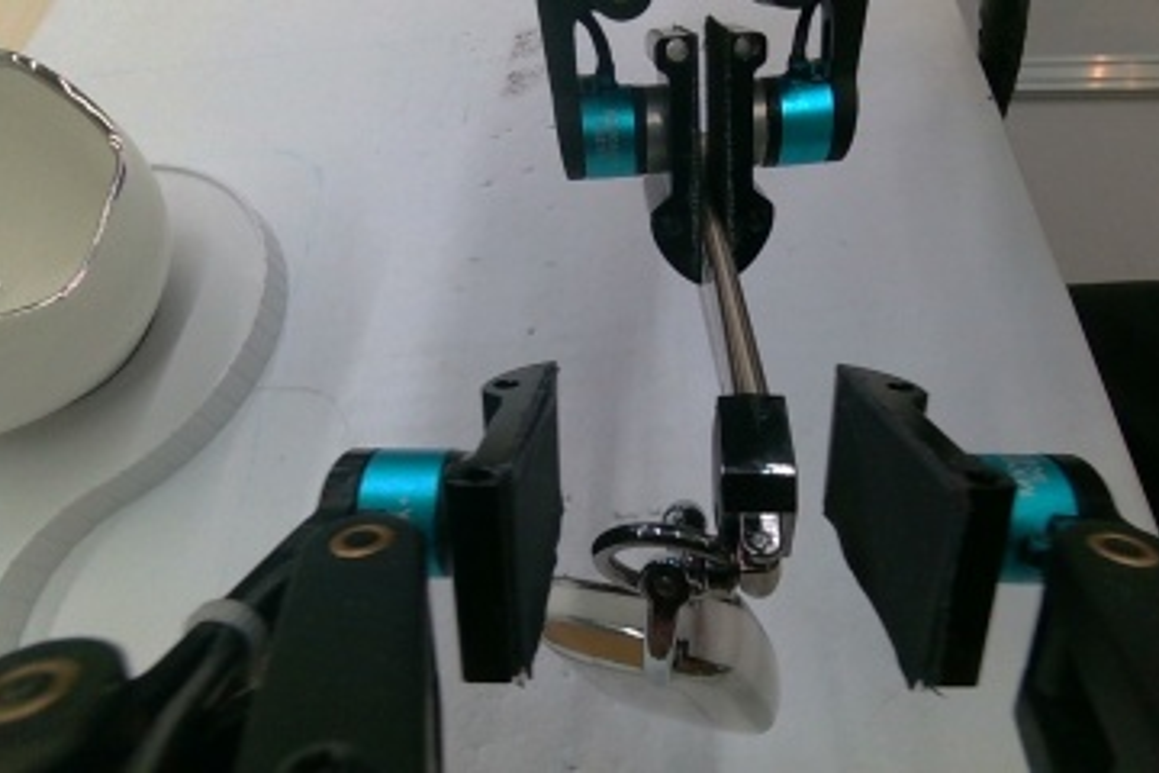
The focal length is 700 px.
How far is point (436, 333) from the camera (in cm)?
27.3
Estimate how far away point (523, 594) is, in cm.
8.0
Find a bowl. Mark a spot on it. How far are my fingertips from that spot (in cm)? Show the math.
Where the fingertips would meet: at (687, 433), depth ≈ 11.4 cm
Bowl: at (27, 275), depth ≈ 26.7 cm
Ahead = object depth − fingertip depth = 26.7 − 11.4 = 15.3 cm
Right of the fingertips ≈ -24.2 cm
Down from the fingertips ≈ -5.0 cm
Distance = √(ahead² + right² + down²) = √(15.3² + (-24.2)² + (-5.0)²) = 29.1 cm
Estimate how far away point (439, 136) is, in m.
0.325
